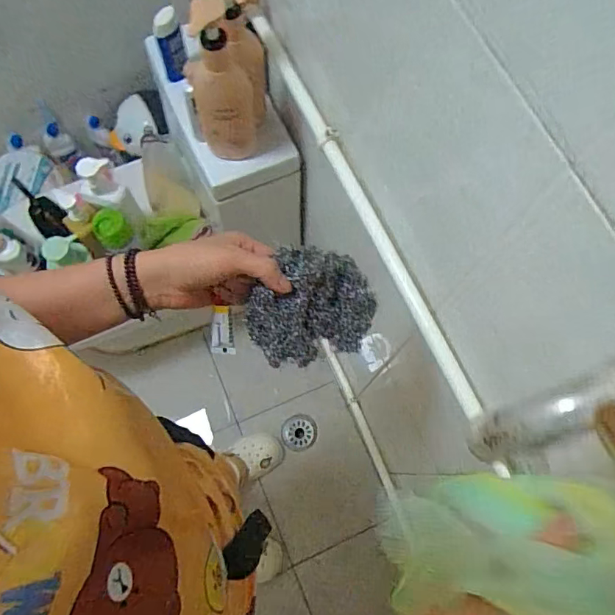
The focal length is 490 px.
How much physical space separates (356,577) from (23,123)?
145.3cm

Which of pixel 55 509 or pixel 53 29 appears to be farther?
pixel 53 29

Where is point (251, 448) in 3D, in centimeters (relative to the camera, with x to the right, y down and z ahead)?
(-14.6, 36.9, 128.9)

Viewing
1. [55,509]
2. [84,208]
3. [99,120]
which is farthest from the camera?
[99,120]

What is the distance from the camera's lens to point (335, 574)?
1247 millimetres

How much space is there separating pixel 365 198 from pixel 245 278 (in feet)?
0.81

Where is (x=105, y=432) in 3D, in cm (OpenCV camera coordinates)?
(-11.6, 7.1, 28.1)

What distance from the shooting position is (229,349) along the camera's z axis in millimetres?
486

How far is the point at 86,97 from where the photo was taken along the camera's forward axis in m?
1.27

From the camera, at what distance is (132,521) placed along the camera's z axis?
0.27m

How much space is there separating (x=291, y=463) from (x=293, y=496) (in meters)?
0.09

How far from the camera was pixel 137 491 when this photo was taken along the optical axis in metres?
0.28

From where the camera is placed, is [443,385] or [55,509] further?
[443,385]

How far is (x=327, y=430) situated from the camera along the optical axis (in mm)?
1363

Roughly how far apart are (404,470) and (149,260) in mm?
929

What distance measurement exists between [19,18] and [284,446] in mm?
1206

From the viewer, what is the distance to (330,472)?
1.33 metres

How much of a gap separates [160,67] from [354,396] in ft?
2.65

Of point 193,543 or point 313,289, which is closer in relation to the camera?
point 193,543

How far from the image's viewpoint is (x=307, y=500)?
1315 millimetres

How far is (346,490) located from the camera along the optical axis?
130.8 centimetres

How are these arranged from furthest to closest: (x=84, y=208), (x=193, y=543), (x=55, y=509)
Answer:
(x=84, y=208), (x=193, y=543), (x=55, y=509)

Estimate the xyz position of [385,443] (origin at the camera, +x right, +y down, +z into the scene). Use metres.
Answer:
(0.186, 0.323, 1.168)
